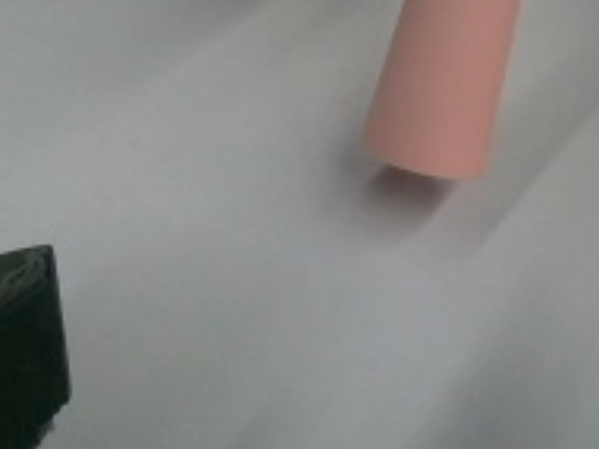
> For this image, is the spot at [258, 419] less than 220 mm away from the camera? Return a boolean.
True
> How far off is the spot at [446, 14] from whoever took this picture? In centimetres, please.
The depth is 14.8 cm.
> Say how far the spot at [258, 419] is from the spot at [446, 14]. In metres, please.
Around 0.096 m.
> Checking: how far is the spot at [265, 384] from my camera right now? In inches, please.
Approximately 5.7 in.
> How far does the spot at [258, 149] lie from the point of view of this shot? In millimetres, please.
That's 183 mm.
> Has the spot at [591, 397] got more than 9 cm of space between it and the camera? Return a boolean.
True
